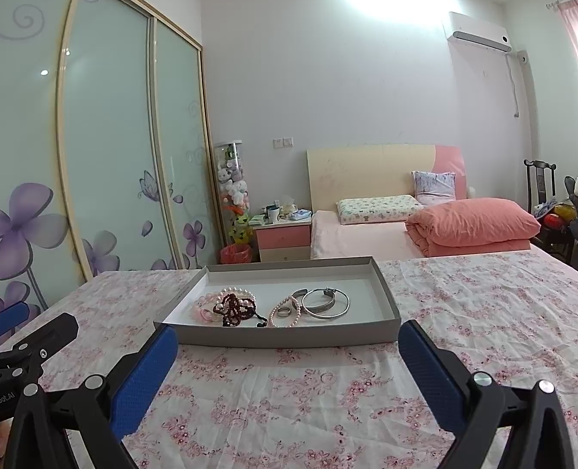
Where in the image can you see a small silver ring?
(284, 311)

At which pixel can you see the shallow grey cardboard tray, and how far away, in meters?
[289,337], 0.296 meters

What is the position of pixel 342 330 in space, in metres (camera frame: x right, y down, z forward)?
(0.061, 0.109, 0.285)

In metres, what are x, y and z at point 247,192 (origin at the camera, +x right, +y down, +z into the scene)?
(-0.385, -0.396, 2.437)

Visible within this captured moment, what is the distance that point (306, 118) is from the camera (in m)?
2.21

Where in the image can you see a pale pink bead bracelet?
[203, 311]

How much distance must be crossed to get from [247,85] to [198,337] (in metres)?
2.41

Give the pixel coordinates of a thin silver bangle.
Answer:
(325, 304)

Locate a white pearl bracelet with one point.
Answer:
[235, 290]

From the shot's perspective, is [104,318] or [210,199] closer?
[104,318]

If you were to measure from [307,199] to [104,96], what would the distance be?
1854 millimetres

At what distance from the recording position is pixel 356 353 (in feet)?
0.92

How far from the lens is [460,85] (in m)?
1.92

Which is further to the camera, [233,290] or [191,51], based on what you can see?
[191,51]

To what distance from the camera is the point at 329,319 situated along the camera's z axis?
35.3cm

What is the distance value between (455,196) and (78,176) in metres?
2.75

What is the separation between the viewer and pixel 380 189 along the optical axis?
222.8 centimetres

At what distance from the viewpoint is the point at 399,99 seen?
81.20 inches

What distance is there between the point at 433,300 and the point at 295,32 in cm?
259.2

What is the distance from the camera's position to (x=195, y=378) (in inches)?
10.25

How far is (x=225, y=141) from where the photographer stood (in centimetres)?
233.8

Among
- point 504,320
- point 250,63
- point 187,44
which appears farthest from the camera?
point 250,63
